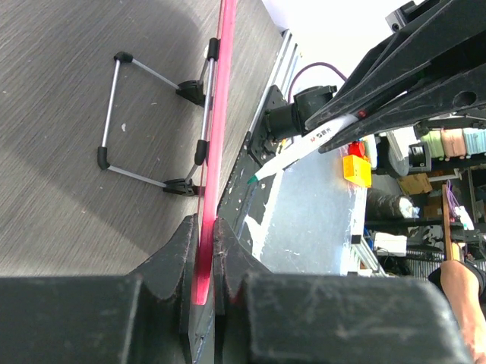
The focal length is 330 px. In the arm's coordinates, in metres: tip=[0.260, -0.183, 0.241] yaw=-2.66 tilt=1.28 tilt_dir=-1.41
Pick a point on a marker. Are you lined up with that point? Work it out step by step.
Marker: pixel (323, 133)
Going straight down, the gripper lands at: (26, 247)
Error right in the image ≈ 0.075 m
Error up in the image ≈ 0.060 m
Image right, in the arm's axes = (cos(yaw), sin(yaw)) = (cos(-2.66), sin(-2.66)) = (-0.886, -0.463)
Image up, in the arm's axes = (-sin(yaw), cos(yaw)) = (0.463, -0.886)
Move = error right · image right + error up · image up = 0.075 · (-0.886, -0.463) + 0.060 · (0.463, -0.886) = (-0.039, -0.088) m
Target = tip + move = (0.260, -0.183) + (-0.039, -0.088) = (0.221, -0.271) m
Distance to move = √((-0.039)² + (-0.088)²) = 0.096 m
Lined up (within 0.02 m)? 0.096 ≥ 0.02, so no
